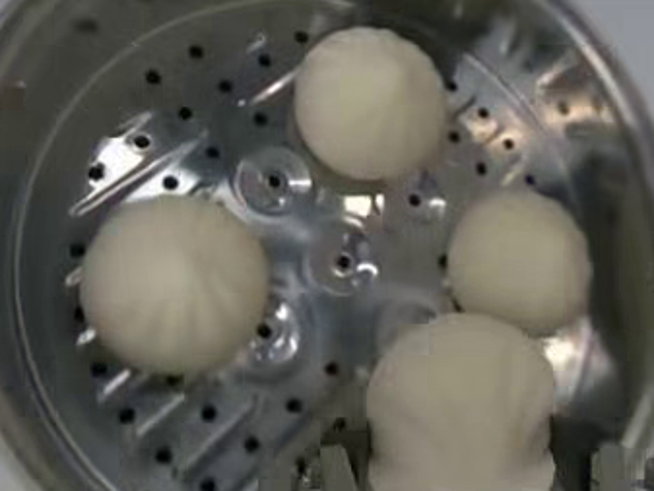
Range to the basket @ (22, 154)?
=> 11.3 in.
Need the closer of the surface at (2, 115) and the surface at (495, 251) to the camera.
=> The surface at (2, 115).
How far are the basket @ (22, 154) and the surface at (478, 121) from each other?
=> 8.5 in.
